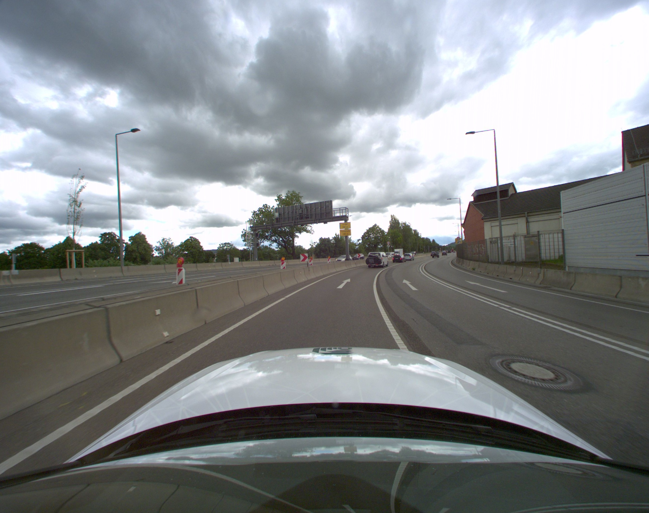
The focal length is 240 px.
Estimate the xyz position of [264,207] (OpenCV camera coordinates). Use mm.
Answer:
(-14210, -10479, 53591)

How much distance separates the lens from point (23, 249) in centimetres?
7665

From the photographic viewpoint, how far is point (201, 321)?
537 centimetres

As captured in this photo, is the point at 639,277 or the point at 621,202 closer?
the point at 639,277

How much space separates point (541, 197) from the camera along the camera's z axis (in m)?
26.6

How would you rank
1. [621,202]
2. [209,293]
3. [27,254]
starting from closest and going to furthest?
1. [209,293]
2. [621,202]
3. [27,254]

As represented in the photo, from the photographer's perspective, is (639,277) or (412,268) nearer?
(639,277)

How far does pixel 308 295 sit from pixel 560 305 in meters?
8.30

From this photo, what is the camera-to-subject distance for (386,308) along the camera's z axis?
7013mm

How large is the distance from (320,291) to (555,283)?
38.4 feet

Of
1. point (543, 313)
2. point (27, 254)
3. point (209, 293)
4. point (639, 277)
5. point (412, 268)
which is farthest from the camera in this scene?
point (27, 254)

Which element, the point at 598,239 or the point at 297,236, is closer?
the point at 598,239

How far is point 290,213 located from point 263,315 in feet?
95.1

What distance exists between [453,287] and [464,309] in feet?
17.6

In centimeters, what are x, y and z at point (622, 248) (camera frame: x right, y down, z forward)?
(1226, -29, 1014)

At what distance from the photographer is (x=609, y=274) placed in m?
9.47

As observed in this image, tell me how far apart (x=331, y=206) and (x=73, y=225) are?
79.3 ft

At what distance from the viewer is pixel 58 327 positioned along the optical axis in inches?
114

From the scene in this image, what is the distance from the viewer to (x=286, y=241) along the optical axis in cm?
5136

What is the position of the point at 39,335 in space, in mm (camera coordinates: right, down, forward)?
(-3235, 882, 2717)

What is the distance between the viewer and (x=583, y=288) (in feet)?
34.2

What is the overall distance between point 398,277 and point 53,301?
55.3 feet

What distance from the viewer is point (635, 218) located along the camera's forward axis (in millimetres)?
9566
